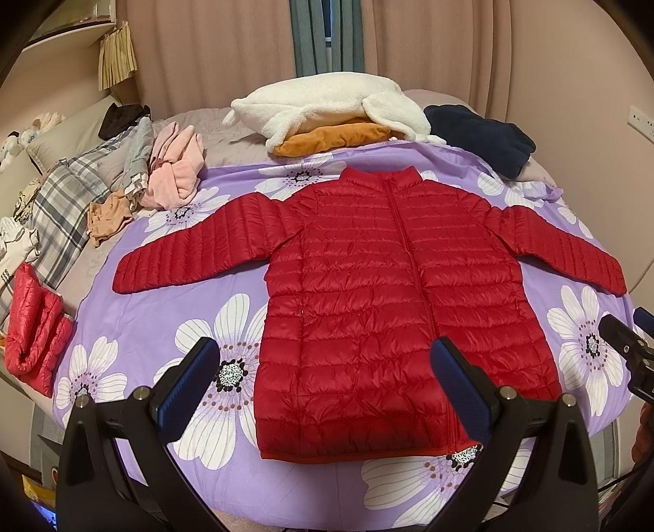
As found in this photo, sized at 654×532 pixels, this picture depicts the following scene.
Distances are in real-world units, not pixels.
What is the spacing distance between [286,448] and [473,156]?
0.733 m

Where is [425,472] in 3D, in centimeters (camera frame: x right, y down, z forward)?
(10.4, 21.8, 18.5)

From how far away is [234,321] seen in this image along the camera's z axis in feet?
1.128

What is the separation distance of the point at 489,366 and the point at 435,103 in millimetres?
1106

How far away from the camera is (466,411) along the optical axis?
70 mm

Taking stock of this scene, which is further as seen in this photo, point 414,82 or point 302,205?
point 414,82

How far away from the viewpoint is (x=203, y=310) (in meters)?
0.359

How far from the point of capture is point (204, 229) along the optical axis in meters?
0.456

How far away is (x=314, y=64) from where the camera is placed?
100.0 cm

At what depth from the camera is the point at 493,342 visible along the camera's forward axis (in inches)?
10.46

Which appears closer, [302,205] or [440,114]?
[302,205]

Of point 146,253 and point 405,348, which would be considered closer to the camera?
point 405,348

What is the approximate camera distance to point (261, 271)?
0.409 meters

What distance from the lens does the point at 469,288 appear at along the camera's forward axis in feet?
1.050

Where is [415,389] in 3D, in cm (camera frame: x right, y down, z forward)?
(9.0, 12.7, 22.6)

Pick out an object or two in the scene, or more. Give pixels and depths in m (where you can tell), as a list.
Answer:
- folded red jacket [32,323]
- white fleece [322,107]: 0.551 m
- red quilted puffer jacket [368,295]: 0.322 m
- purple flowered sheet [155,310]: 0.361 m

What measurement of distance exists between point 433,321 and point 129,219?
2.692 ft

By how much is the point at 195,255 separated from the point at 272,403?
31.0cm
